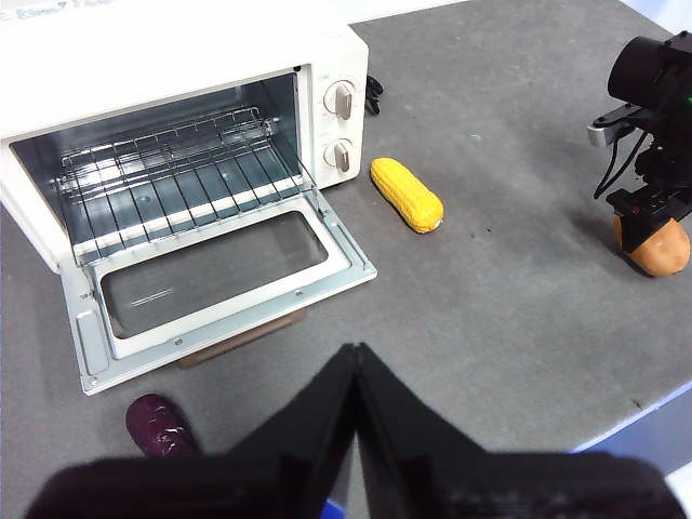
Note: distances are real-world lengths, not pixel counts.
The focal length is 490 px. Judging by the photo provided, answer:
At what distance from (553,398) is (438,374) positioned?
4.47 inches

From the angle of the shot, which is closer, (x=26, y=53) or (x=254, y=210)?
(x=26, y=53)

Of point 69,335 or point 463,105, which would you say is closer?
point 69,335

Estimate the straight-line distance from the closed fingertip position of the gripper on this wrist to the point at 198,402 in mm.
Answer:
393

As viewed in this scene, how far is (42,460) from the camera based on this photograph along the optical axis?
435 mm

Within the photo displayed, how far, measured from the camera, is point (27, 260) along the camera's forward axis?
1.839 feet

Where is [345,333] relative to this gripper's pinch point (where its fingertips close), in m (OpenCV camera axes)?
(-0.011, 0.049, 0.398)

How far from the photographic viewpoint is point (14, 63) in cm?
43.7

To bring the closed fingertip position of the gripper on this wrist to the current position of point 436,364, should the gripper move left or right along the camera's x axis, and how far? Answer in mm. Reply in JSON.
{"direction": "right", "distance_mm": 83}

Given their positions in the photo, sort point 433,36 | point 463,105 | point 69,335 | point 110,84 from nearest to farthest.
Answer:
point 110,84 → point 69,335 → point 463,105 → point 433,36

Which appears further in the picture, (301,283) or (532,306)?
(532,306)

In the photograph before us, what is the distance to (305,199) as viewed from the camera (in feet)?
1.901

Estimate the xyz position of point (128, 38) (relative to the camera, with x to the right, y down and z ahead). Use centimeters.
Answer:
(-21.4, -21.0, 46.6)

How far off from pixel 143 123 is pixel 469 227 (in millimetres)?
425

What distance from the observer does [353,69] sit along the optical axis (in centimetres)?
49.3

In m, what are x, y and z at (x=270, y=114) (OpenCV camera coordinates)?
(-0.105, -0.184, 0.617)

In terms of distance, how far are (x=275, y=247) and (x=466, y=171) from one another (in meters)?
0.287

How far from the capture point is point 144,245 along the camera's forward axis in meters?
0.533

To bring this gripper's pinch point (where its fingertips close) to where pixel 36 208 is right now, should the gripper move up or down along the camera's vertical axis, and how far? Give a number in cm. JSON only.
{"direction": "up", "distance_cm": 7.7}

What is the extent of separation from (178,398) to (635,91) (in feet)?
1.674

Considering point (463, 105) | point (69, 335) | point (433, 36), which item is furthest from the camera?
point (433, 36)

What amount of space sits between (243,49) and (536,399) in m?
0.438

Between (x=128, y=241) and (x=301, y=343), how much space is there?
8.52 inches

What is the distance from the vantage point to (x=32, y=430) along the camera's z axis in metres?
0.450

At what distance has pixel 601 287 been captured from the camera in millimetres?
570

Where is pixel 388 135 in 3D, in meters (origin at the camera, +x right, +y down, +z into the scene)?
(0.050, -0.182, 0.717)

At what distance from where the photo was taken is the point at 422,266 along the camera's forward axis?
0.578 meters
